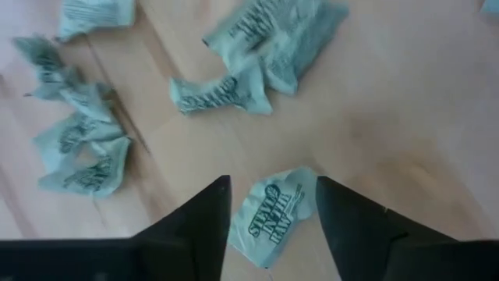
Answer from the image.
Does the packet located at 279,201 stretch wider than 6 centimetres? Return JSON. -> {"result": false}
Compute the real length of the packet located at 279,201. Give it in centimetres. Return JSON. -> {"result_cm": 5.8}
